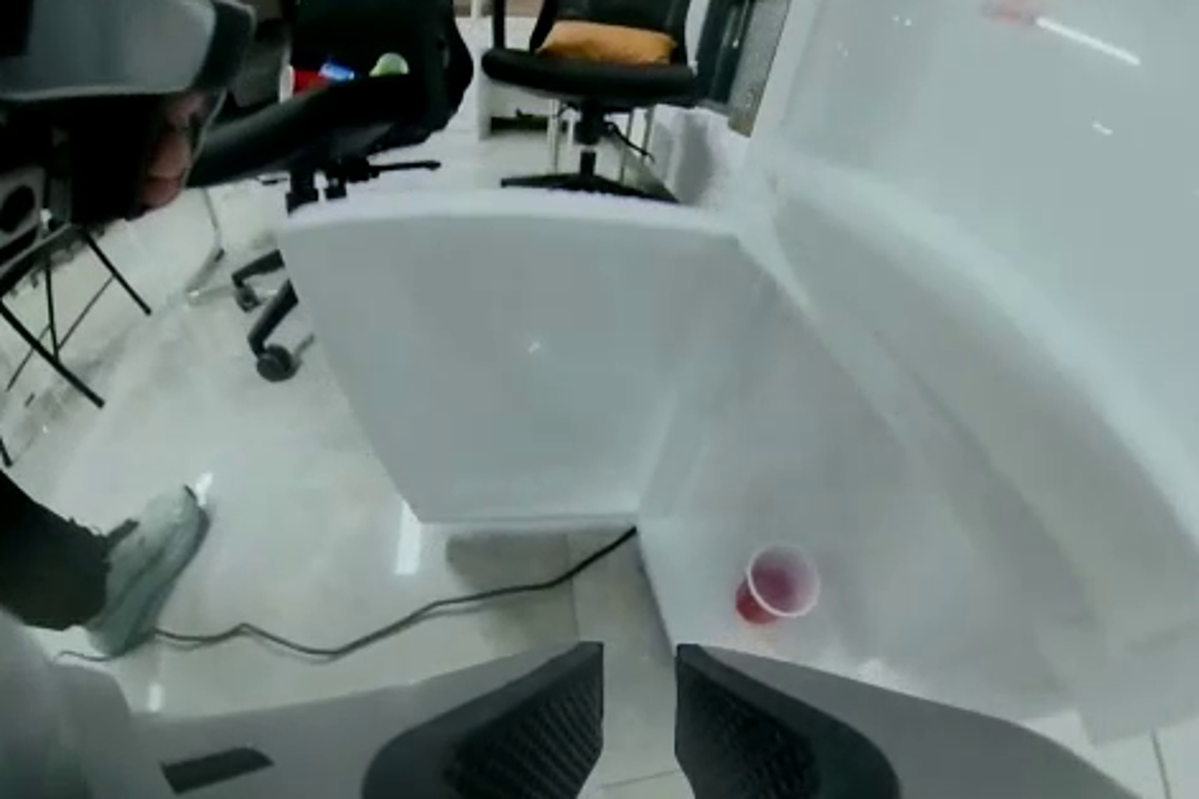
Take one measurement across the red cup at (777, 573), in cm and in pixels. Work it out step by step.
Physical size ≈ 7.9 cm
Opposite edges: (777, 545), (777, 622)
Apparent size = 622 - 545 = 77 px
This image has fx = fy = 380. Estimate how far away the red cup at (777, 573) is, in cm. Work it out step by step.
Distance from the camera = focal length × physical size / apparent size = 380 × 7.9 / 77 = 39.0 cm
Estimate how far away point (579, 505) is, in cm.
45.2
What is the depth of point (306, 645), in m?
0.341
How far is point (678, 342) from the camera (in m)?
0.286
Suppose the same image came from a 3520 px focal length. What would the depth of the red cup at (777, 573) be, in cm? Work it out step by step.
Distance from the camera = focal length × physical size / apparent size = 3520 × 7.9 / 77 = 361.1 cm
